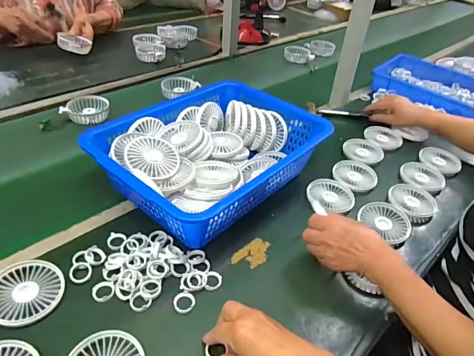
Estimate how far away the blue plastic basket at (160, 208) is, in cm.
67.3
